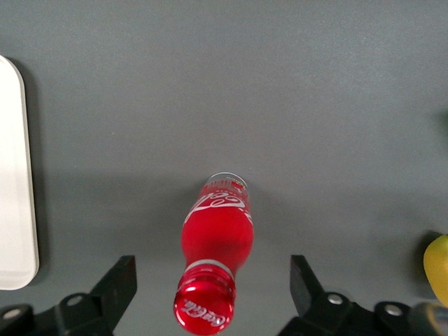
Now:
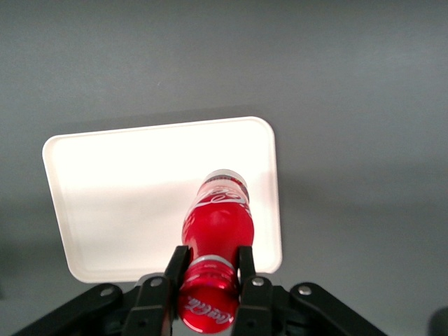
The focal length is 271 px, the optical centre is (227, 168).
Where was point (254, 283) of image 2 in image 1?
on the gripper
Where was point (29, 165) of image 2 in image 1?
out of view
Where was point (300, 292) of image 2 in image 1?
on the gripper
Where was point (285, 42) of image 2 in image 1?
out of view
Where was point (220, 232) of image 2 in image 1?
moved
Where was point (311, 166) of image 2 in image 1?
[89, 140]
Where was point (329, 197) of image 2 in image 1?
[114, 191]
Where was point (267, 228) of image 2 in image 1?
[24, 224]
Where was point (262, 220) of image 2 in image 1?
[18, 212]
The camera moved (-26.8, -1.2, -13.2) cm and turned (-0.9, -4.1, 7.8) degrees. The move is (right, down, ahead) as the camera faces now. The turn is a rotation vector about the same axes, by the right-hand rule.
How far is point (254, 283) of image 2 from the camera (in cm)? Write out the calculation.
Match in image 1: it moves with the camera, so can't triangulate
Depth ≈ 10.7 cm
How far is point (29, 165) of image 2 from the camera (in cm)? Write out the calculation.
Match in image 1: out of view, so can't triangulate
Depth ≈ 46.6 cm
